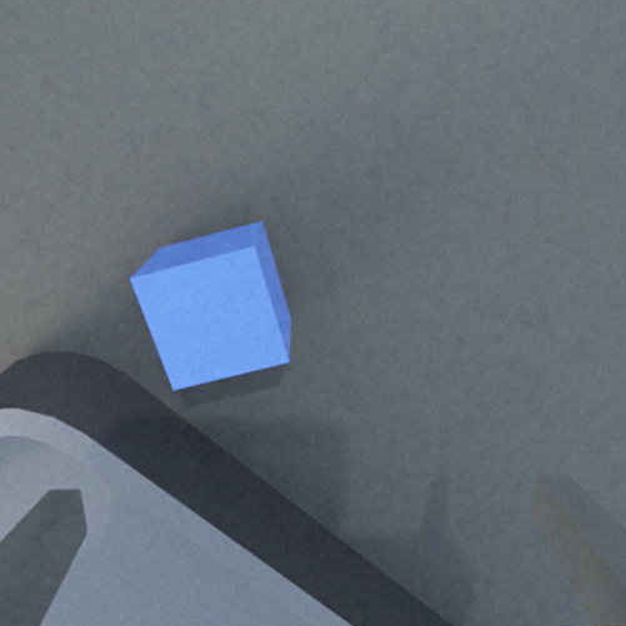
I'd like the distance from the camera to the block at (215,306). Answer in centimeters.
13.3
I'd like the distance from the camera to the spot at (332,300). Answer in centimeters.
16.4
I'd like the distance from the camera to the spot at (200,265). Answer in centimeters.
12.9
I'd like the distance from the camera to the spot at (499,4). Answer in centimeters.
13.9
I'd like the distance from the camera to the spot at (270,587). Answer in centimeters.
15.7
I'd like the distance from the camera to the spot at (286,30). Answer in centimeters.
14.0
